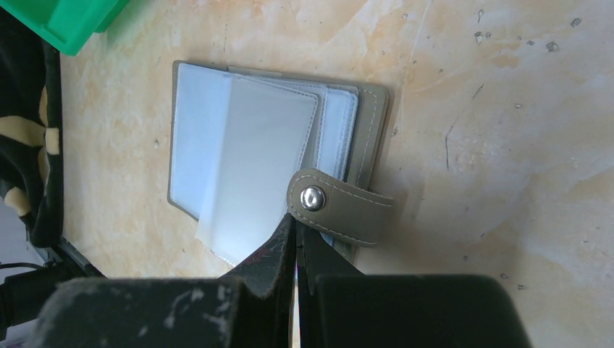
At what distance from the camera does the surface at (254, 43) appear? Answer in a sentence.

Looking through the camera, the surface at (254, 43) is about 17.3 cm away.

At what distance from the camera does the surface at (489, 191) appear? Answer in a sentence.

Looking through the camera, the surface at (489, 191) is about 10.6 cm away.

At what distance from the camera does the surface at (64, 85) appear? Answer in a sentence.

Looking through the camera, the surface at (64, 85) is about 40.8 cm away.

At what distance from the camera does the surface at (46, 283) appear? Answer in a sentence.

Looking through the camera, the surface at (46, 283) is about 40.1 cm away.

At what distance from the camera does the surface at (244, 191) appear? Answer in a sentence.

Looking through the camera, the surface at (244, 191) is about 16.9 cm away.

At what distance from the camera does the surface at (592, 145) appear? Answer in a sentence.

Looking through the camera, the surface at (592, 145) is about 8.9 cm away.

